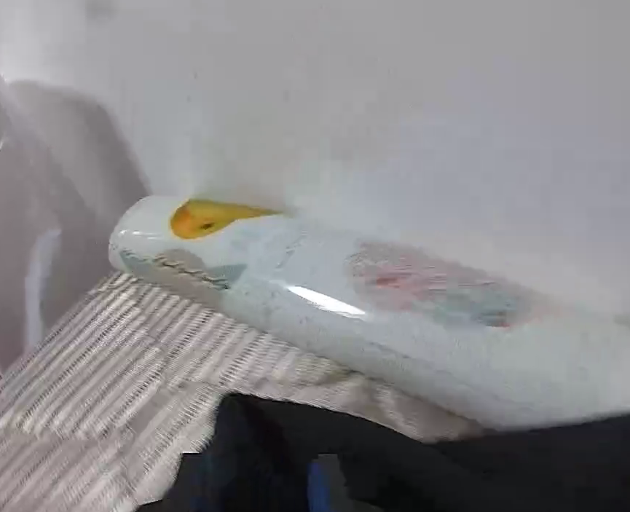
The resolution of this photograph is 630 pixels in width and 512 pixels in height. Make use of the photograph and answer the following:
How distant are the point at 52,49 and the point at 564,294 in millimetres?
346

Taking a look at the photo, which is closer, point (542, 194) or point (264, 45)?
point (542, 194)

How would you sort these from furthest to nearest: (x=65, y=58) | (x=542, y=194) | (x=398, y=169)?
(x=65, y=58)
(x=398, y=169)
(x=542, y=194)

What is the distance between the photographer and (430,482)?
11.8cm

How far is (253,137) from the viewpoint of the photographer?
226 millimetres

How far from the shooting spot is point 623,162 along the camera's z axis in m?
0.13

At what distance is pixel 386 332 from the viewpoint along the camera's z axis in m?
0.17

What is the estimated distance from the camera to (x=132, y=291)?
0.759 feet

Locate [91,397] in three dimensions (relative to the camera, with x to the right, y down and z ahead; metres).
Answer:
(-0.101, 0.061, 0.180)

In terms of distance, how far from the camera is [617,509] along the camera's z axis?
9.7 centimetres

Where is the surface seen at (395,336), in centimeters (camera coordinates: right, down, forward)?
(3.0, 2.9, 16.6)

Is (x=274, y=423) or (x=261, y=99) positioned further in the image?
(x=261, y=99)

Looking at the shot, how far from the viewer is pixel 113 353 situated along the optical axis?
7.86 inches

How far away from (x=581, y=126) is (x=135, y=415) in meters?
0.21

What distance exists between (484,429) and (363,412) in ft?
0.16

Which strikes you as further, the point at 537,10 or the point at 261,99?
the point at 261,99

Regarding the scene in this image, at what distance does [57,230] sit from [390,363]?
24.1 cm

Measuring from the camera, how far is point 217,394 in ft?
0.58

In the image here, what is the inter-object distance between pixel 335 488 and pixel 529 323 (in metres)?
0.10

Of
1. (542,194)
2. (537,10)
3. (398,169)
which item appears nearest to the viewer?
(537,10)

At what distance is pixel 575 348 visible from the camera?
139 mm

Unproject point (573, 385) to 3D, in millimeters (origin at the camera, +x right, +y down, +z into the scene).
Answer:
(90, 39, 133)

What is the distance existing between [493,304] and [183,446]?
0.425 feet
